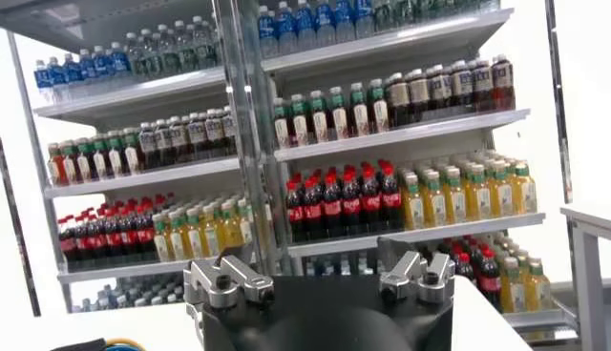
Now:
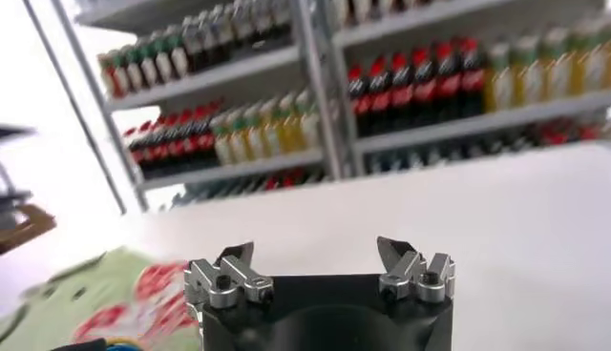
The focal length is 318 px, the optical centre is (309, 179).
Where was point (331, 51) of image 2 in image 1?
[270, 164]
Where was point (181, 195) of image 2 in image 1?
[111, 287]
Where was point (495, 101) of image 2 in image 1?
[411, 219]
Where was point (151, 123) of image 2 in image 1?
[90, 212]
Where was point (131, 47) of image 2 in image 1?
[86, 140]
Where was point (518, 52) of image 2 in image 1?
[426, 179]
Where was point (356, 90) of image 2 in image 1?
[293, 198]
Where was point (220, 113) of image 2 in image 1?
[162, 209]
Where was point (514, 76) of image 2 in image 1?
[424, 200]
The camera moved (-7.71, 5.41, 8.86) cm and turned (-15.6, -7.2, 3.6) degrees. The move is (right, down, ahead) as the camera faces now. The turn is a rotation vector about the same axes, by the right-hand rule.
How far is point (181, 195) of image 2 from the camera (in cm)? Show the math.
Match in image 1: (111, 287)
Lens distortion: small
With the camera's turn undone = (111, 287) rotated by (15.6, 7.2, -3.6) degrees = (175, 202)
Shift in y = 202 - 195 = 7 px, too small to triangulate
Depth by eye ≈ 159.6 cm
